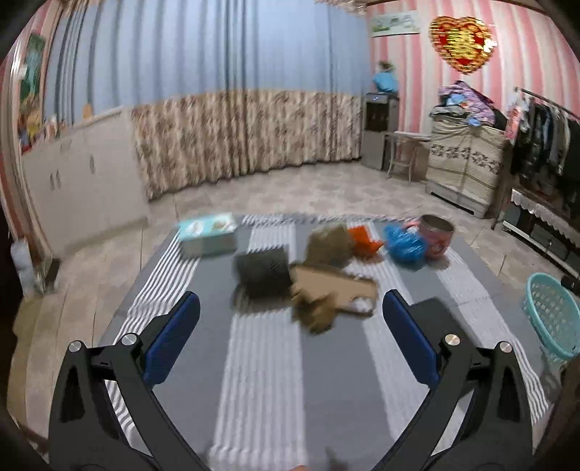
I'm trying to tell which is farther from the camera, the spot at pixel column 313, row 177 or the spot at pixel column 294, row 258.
The spot at pixel column 313, row 177
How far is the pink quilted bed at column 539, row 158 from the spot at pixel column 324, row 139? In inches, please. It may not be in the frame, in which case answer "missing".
missing
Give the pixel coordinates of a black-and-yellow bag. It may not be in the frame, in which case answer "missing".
missing
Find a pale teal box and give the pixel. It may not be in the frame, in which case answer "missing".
column 208, row 236
